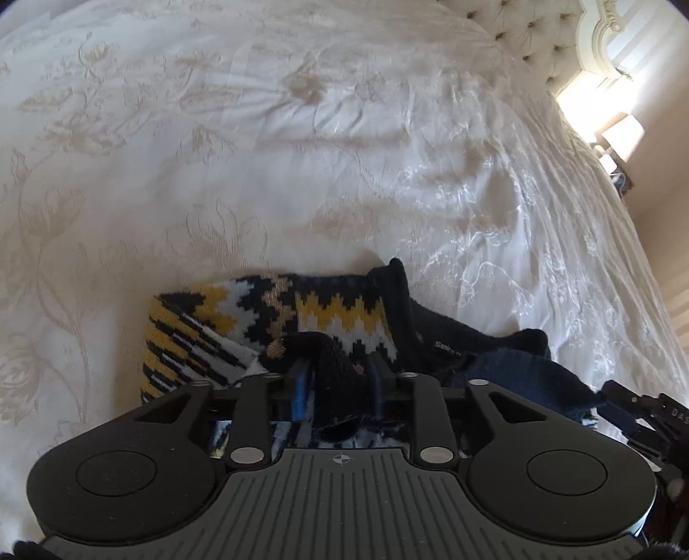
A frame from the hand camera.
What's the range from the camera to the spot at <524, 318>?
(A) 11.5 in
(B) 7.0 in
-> (A) 11.5 in
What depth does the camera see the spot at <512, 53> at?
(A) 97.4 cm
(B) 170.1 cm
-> (A) 97.4 cm
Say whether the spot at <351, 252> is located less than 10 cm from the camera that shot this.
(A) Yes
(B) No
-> (B) No
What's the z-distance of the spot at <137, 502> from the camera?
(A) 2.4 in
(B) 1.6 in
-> (B) 1.6 in
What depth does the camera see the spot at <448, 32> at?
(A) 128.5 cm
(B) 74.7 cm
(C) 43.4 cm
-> (B) 74.7 cm
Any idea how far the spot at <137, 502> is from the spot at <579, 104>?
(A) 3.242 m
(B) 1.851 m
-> (B) 1.851 m
